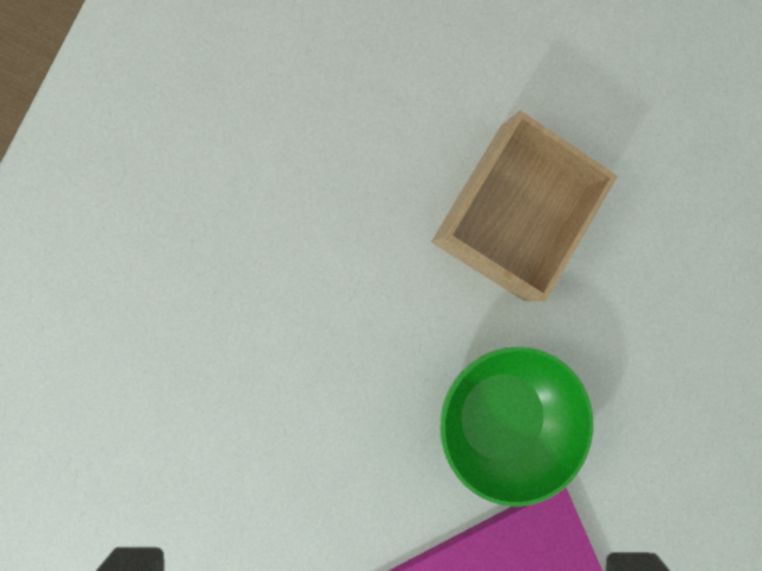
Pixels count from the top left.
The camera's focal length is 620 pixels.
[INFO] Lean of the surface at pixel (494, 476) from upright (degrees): 44 degrees
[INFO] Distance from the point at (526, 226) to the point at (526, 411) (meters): 0.130 metres
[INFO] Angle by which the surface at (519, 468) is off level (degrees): 41 degrees
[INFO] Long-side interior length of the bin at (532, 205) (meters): 0.090 metres
